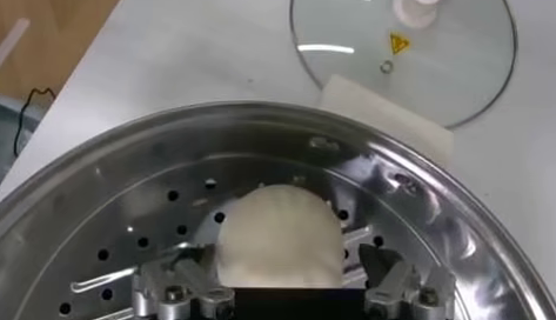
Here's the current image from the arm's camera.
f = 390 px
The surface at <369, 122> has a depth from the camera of 21.9 cm.
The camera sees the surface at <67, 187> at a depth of 18.4 cm.
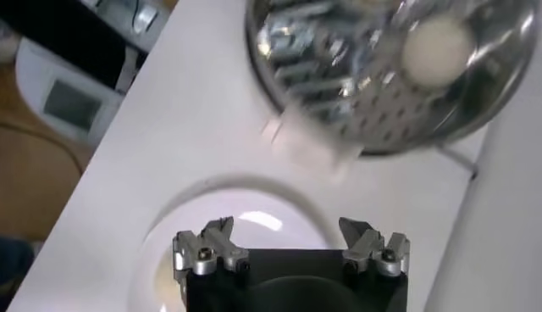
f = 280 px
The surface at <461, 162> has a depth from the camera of 49.5 cm.
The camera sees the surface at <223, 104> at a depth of 46.5 cm.
